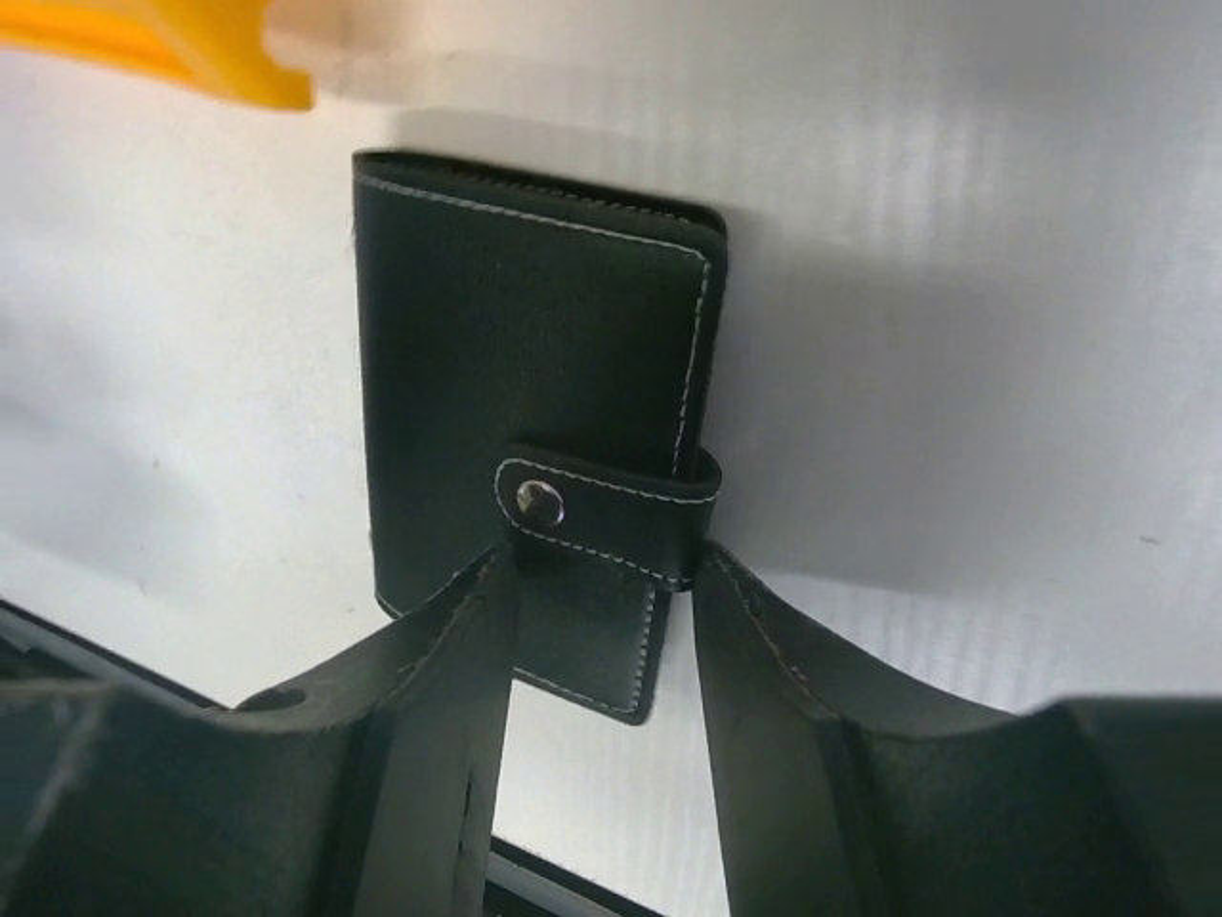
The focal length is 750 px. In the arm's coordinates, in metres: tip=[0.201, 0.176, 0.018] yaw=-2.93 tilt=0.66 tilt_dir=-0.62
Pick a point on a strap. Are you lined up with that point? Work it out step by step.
Strap: at (642, 524)
Where the gripper would land if lowered straight down: (606, 556)
Offset right in the image ≈ 0.013 m
Offset up in the image ≈ 0.016 m
Image right, in the arm's axes = (cos(yaw), sin(yaw)) = (cos(-2.93), sin(-2.93)) = (-0.978, -0.210)
Image up, in the arm's axes = (-sin(yaw), cos(yaw)) = (0.210, -0.978)
Move = offset right × image right + offset up × image up = 0.013 × (-0.978, -0.210) + 0.016 × (0.210, -0.978) = (-0.009, -0.018) m
New position = tip + move = (0.201, 0.176) + (-0.009, -0.018) = (0.192, 0.158) m
Length of the move = √((-0.009)² + (-0.018)²) = 0.02012 m
Lined up (within 0.02 m)? 0.02012 ≥ 0.02, so no
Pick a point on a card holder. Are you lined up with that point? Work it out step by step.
Card holder: at (541, 310)
Where the gripper would land if lowered straight down: (606, 556)
Offset right in the image ≈ -0.008 m
Offset up in the image ≈ 0.051 m
Image right, in the arm's axes = (cos(yaw), sin(yaw)) = (cos(-2.93), sin(-2.93)) = (-0.978, -0.210)
Image up, in the arm's axes = (-sin(yaw), cos(yaw)) = (0.210, -0.978)
Move = offset right × image right + offset up × image up = -0.008 × (-0.978, -0.210) + 0.051 × (0.210, -0.978) = (0.019, -0.048) m
New position = tip + move = (0.201, 0.176) + (0.019, -0.048) = (0.220, 0.128) m
Length of the move = √(0.019² + (-0.048)²) = 0.052 m
Lined up (within 0.02 m)? 0.052 ≥ 0.02, so no
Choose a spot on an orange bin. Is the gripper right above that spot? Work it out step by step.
Orange bin: at (201, 46)
Where the gripper would land if lowered straight down: (606, 556)
Offset right in the image ≈ -0.050 m
Offset up in the image ≈ 0.090 m
Image right, in the arm's axes = (cos(yaw), sin(yaw)) = (cos(-2.93), sin(-2.93)) = (-0.978, -0.210)
Image up, in the arm's axes = (-sin(yaw), cos(yaw)) = (0.210, -0.978)
Move = offset right × image right + offset up × image up = -0.050 × (-0.978, -0.210) + 0.090 × (0.210, -0.978) = (0.068, -0.078) m
New position = tip + move = (0.201, 0.176) + (0.068, -0.078) = (0.269, 0.098) m
Length of the move = √(0.068² + (-0.078)²) = 0.103 m
Lined up (within 0.02 m)? 0.103 ≥ 0.02, so no
